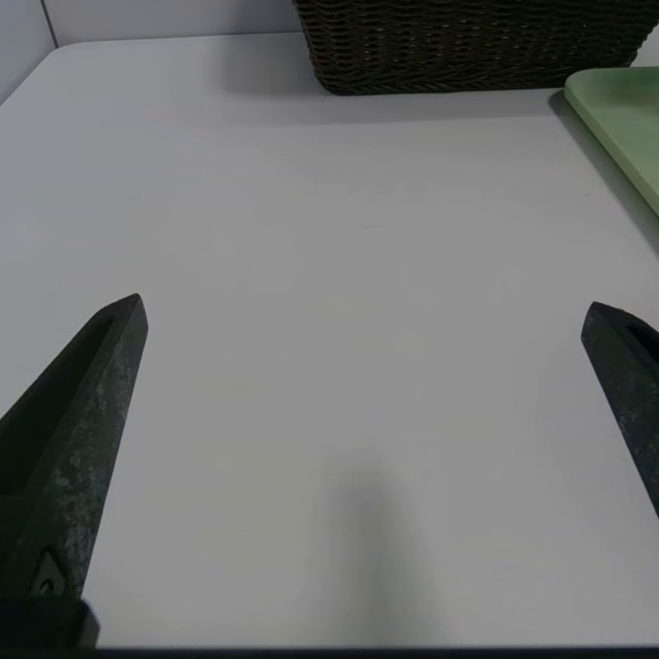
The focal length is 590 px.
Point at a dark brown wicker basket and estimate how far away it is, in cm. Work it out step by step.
Location: (394, 47)
Endpoints: (309, 47), (639, 47)
Apparent size = 639 - 309 = 330 px
True size ≈ 23.7 cm
Distance from the camera = focal length · true size / apparent size = 590 · 23.7 / 330 = 42.4 cm
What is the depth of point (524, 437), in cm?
21.2
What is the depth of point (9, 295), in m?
0.285
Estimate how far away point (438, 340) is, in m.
0.249
